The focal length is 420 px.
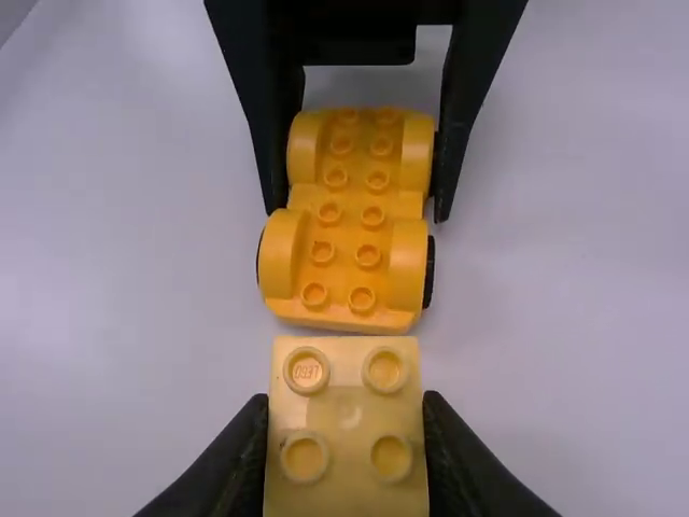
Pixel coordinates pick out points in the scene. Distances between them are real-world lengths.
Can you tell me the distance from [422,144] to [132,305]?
5.13 inches

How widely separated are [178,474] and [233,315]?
0.190 ft

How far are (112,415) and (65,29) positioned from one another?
0.24 metres

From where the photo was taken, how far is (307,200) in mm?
156

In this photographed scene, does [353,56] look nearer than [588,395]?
No

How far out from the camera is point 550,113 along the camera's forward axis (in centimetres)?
19.8

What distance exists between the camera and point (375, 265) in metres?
0.14

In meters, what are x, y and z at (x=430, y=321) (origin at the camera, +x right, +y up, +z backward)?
(0.031, -0.022, -0.157)

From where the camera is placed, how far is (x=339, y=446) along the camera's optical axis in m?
0.08

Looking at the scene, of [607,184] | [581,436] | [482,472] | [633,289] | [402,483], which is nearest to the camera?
[482,472]

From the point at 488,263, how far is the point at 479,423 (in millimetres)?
60

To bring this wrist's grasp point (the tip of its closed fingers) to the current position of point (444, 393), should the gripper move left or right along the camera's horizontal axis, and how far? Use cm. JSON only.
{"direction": "right", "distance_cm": 3.3}

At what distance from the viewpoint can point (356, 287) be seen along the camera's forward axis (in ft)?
0.45

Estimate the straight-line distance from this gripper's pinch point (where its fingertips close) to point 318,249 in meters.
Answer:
0.07

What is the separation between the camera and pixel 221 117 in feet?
0.70

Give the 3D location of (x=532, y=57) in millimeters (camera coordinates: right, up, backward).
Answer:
(96, 106, -215)

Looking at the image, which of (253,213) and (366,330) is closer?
(366,330)

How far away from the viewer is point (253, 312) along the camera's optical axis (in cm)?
16.5

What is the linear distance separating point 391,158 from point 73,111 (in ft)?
0.60

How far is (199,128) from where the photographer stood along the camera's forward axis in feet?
0.69

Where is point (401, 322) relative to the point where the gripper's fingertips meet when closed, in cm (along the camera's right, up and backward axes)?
(1.7, 1.6, -4.1)

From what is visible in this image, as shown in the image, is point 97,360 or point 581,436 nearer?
point 581,436

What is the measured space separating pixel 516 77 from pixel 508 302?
12.2 cm

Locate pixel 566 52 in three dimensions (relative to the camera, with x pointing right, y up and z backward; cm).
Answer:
(11.4, 10.9, -21.5)

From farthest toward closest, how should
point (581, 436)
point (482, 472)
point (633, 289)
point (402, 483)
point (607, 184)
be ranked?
point (607, 184)
point (633, 289)
point (581, 436)
point (402, 483)
point (482, 472)

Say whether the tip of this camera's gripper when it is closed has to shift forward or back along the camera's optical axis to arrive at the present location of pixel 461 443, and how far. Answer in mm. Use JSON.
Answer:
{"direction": "back", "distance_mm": 26}

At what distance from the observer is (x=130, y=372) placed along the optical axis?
15.9cm
